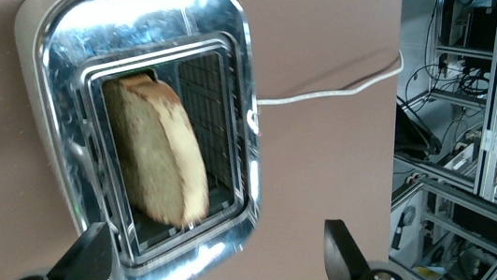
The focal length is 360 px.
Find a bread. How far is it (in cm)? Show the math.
Pixel: (157, 150)
Edges: (140, 74), (177, 227)
Span in pixels = sqrt((177 - 140)**2 + (227 - 74)**2) = 157 px
Actual span ~ 10.5 cm
Depth = focal length * actual span / span in pixels = 360 * 10.5 / 157 = 24.1 cm
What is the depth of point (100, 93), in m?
0.22
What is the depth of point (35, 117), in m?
0.35
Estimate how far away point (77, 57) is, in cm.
21.1
